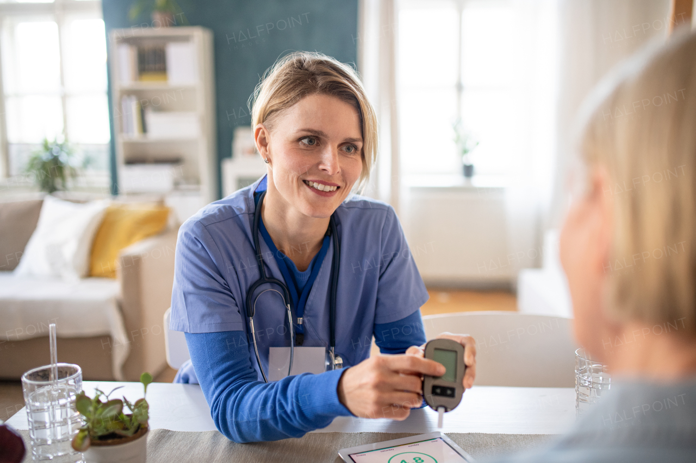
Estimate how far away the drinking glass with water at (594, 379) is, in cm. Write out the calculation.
Edges: (577, 349), (578, 417)
Actual span ≈ 11.8 cm
Apparent span = √((578 - 577)² + (417 - 349)²) = 68 px
Focal length ≈ 530 px
Distance from the camera = focal length × actual span / apparent span = 530 × 11.8 / 68 = 92.0 cm
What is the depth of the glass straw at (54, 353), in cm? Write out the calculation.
Edges: (53, 322), (54, 384)
Actual span ≈ 9.2 cm
Apparent span = √((54 - 53)² + (384 - 322)²) = 62 px
Distance from the camera = focal length × actual span / apparent span = 530 × 9.2 / 62 = 78.6 cm
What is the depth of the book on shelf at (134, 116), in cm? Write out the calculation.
Edges: (132, 95), (134, 137)
Actual span ≈ 34.3 cm
Apparent span = √((134 - 132)² + (137 - 95)²) = 42 px
Distance from the camera = focal length × actual span / apparent span = 530 × 34.3 / 42 = 432.8 cm
